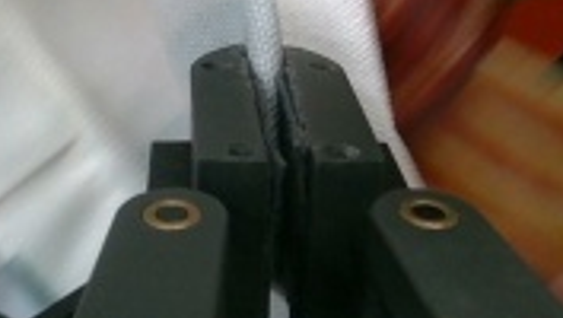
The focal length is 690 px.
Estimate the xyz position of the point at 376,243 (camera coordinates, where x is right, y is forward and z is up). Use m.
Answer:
(0.009, 0.070, -0.008)

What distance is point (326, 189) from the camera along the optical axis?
79 mm

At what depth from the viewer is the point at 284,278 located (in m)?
0.09

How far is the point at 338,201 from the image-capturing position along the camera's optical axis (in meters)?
0.08

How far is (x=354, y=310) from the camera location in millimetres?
83

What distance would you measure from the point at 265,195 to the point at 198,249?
0.059ft

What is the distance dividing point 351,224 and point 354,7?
56 mm

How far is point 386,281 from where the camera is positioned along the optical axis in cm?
6.8

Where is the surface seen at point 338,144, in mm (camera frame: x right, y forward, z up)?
(6, 81, 2)

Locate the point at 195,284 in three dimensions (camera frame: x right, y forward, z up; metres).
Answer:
(-0.008, 0.061, -0.011)

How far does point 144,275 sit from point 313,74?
4.7 centimetres

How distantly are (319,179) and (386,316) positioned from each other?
1.6cm

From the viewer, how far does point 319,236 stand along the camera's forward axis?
8.1 cm

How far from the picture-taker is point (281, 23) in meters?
0.12

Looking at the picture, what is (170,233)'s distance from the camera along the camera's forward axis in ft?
0.22

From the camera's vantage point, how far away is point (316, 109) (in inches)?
3.50

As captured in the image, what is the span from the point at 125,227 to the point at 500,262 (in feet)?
0.11
